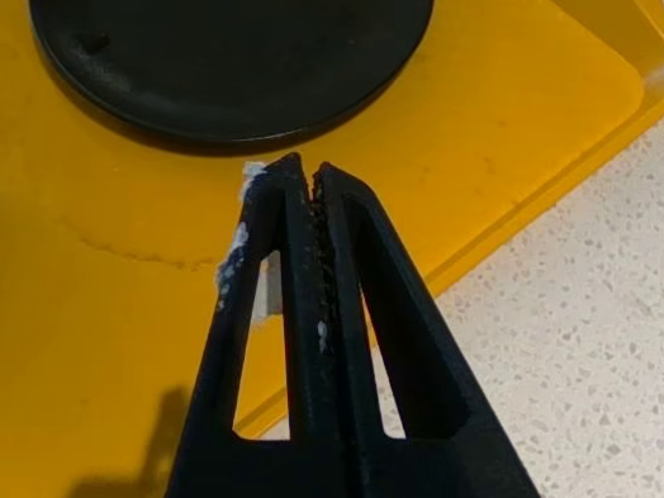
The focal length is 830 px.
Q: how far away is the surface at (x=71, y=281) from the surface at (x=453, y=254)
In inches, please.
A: 6.5 in
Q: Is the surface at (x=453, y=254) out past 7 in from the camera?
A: yes
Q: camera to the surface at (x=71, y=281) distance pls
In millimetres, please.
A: 343 mm
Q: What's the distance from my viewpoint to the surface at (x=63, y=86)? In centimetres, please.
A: 38.6 cm
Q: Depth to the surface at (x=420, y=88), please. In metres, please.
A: 0.406 m
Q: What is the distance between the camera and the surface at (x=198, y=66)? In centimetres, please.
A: 38.8 cm
